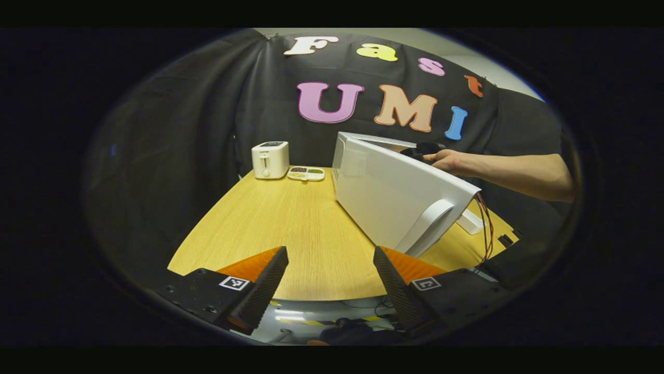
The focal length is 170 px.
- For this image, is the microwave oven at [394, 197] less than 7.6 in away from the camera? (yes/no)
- No
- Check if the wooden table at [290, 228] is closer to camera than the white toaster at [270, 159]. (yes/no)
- Yes
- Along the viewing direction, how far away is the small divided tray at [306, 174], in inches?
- The depth is 28.4 in.
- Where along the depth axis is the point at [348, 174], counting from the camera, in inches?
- About 17.1 in.
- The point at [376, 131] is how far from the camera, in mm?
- Around 759 mm.
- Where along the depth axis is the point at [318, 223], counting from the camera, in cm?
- Depth: 42.2 cm.
